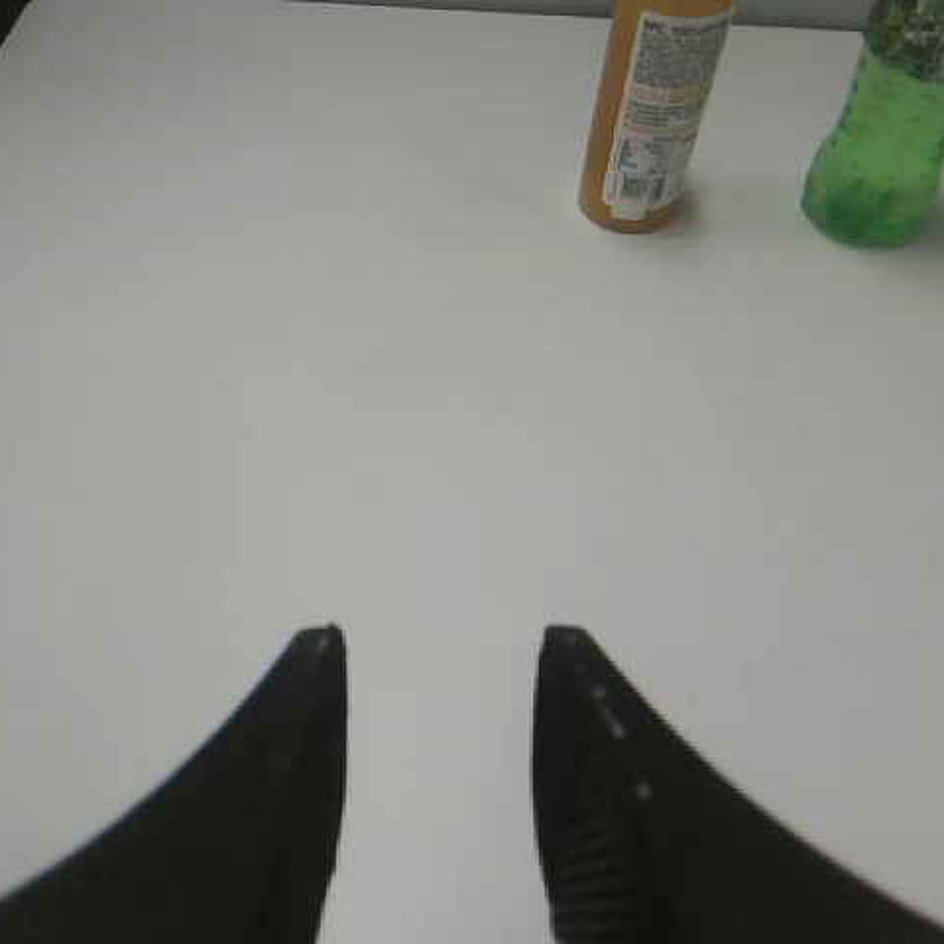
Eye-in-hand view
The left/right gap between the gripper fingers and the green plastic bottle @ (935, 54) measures 21.1cm right.
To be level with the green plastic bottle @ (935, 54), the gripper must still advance 34.0cm.
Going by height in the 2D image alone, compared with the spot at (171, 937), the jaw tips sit higher.
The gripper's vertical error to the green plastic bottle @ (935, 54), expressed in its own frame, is 8.3cm up.
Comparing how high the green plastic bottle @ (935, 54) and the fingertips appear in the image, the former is higher.
